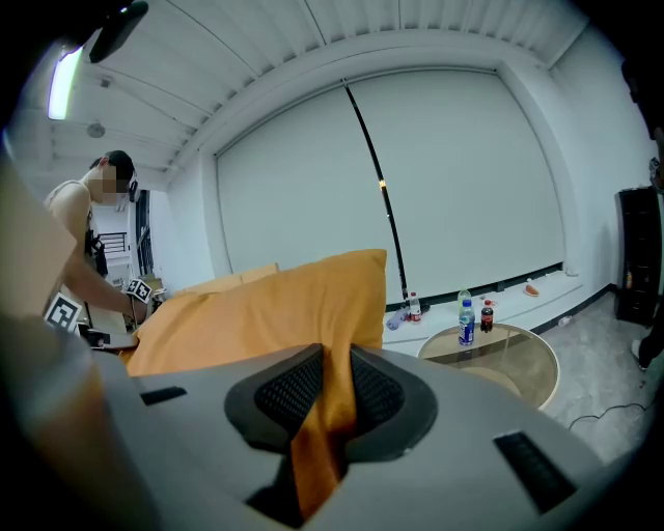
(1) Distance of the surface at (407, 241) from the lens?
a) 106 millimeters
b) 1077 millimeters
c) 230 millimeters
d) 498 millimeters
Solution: b)
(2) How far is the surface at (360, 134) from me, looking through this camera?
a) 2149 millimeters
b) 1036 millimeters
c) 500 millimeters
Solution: b)
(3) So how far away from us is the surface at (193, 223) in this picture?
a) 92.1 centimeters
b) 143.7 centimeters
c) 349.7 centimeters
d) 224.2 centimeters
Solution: b)
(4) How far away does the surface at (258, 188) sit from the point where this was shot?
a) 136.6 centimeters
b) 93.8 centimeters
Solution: a)
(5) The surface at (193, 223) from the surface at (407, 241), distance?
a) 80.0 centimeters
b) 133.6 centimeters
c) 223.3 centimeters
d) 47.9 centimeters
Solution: c)
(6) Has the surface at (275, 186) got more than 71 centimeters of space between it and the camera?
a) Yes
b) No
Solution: a)
